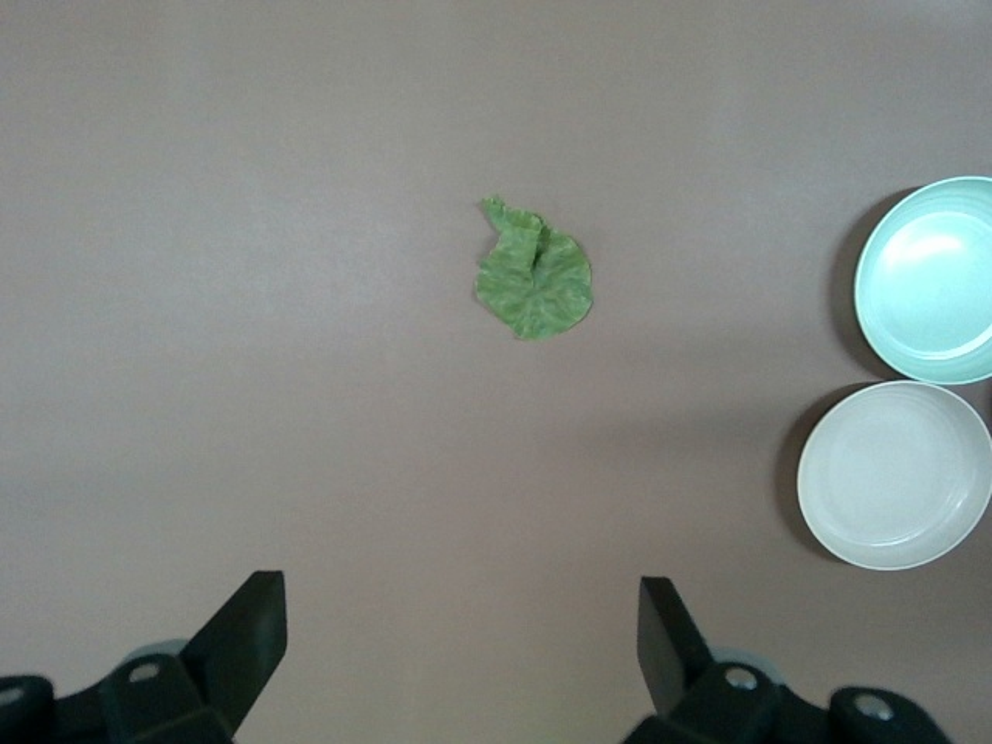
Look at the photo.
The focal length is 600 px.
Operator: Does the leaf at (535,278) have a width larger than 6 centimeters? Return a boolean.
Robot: true
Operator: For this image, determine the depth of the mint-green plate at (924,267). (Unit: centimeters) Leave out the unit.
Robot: 58.6
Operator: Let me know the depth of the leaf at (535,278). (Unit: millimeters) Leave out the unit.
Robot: 591
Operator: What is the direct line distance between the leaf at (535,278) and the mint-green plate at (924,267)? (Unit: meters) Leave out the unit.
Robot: 0.383
